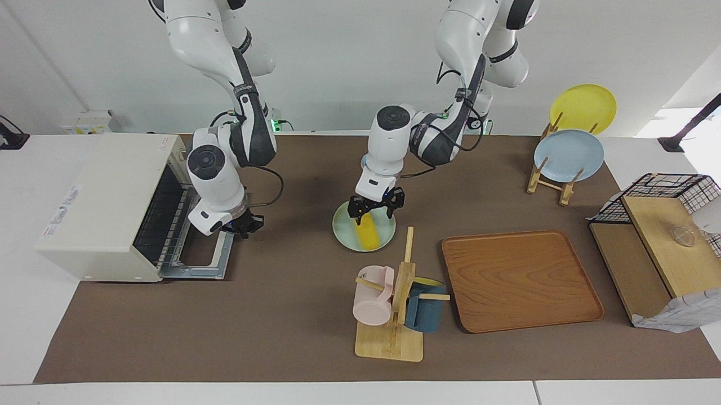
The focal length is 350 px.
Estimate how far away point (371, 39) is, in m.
1.60
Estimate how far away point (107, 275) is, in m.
0.84
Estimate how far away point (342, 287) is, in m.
0.91
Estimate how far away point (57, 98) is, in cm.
176.7
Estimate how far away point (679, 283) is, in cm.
76.8
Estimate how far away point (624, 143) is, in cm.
125.6
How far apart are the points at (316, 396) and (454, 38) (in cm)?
83.7
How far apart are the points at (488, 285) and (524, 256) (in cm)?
14.8
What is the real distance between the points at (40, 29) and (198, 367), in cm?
166.3
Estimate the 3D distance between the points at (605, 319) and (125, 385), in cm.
115.0
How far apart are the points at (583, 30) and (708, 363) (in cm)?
143.1
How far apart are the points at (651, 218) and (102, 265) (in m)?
1.32
